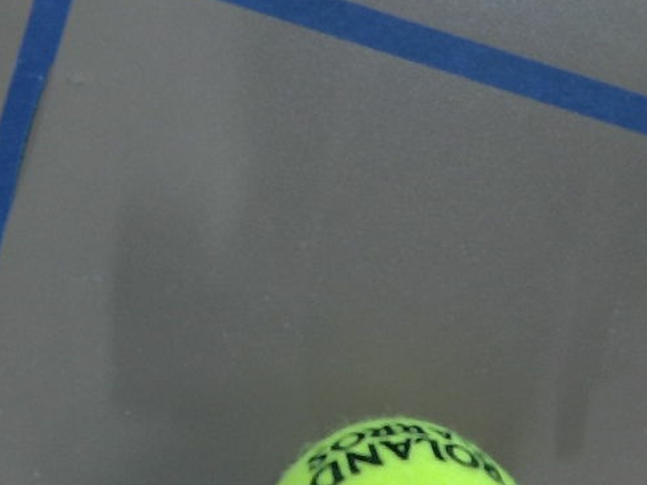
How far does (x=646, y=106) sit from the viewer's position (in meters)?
0.162

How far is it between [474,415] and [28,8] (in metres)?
0.167

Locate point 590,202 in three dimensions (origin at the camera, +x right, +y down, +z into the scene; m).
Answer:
(0.074, -0.011, 0.166)

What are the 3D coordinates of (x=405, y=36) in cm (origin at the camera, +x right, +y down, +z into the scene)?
(2.2, -5.6, 16.3)

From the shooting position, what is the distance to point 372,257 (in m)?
0.170

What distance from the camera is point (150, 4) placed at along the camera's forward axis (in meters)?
0.165

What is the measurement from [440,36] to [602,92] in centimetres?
4.7

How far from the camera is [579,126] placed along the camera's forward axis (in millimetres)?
164

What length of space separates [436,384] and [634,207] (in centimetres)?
7.4

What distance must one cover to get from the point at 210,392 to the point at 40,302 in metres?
0.053

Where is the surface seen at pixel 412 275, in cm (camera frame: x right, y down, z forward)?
(2.5, 0.9, 17.0)

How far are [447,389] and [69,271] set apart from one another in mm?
110

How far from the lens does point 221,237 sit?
0.171 meters

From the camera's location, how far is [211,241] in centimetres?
17.2

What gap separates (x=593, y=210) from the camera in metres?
0.166

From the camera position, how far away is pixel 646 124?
0.163m

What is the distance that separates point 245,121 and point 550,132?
0.275ft

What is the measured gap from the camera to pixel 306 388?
0.175 metres
